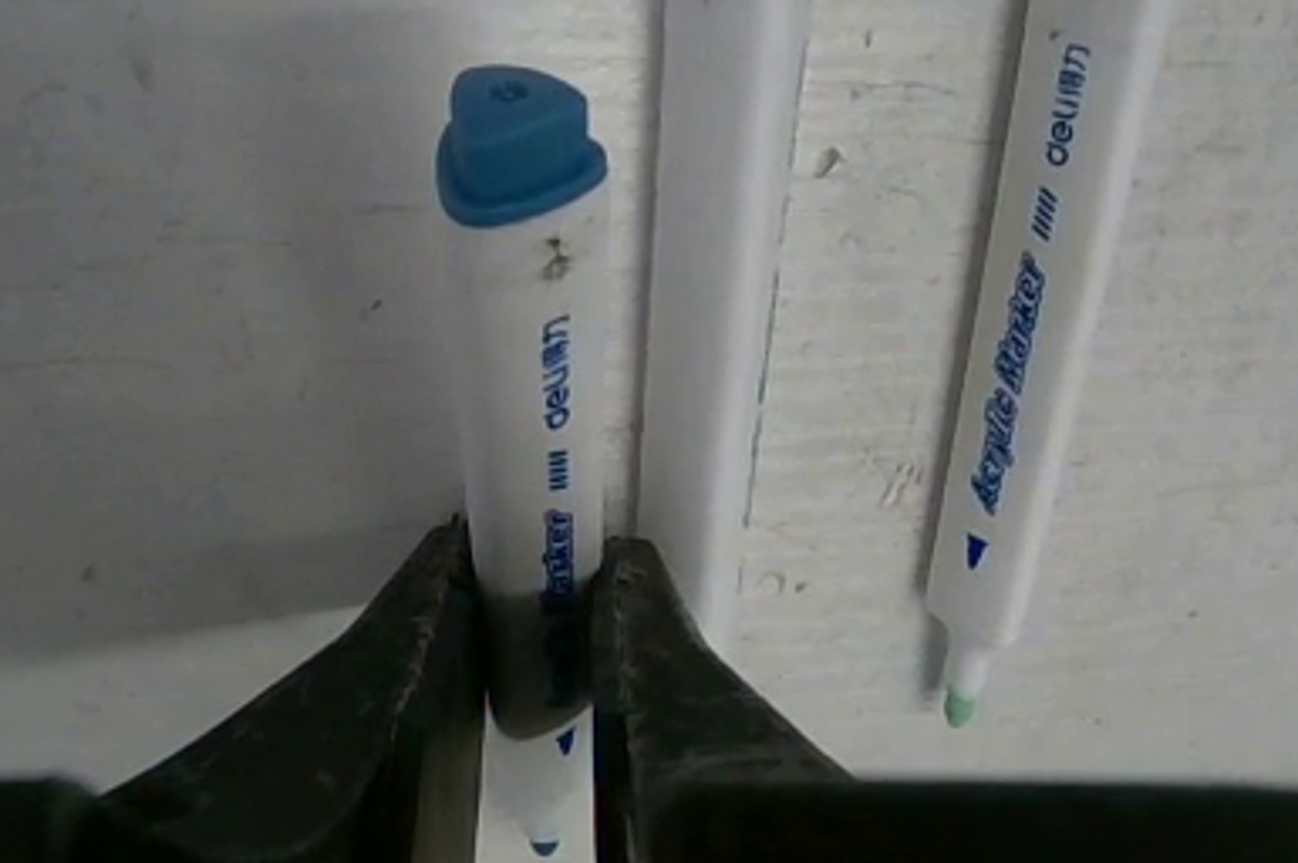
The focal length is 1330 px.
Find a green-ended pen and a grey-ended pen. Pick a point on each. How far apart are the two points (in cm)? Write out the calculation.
Green-ended pen: pixel (1043, 271), depth ≈ 13.7 cm
Grey-ended pen: pixel (729, 271), depth ≈ 12.6 cm
Difference across the image ≈ 3.4 cm
Depth difference = 13.7 - 12.6 = 1.1 cm
Total distance = √(difference across the image² + depth difference²) = √(3.4² + 1.1²) = 3.6 cm
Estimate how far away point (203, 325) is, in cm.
12.7
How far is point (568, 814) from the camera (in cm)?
17.7
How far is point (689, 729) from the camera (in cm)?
8.9
